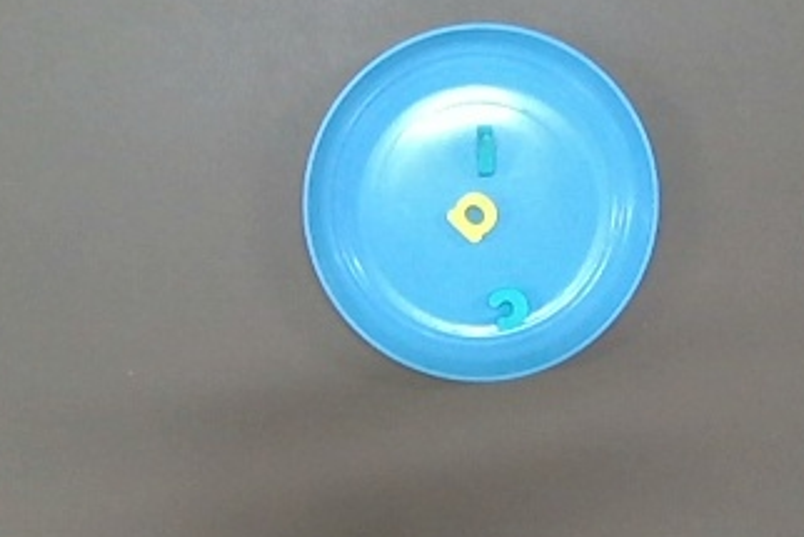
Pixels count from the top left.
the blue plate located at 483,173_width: 20 cm
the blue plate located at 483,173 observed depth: 55 cm
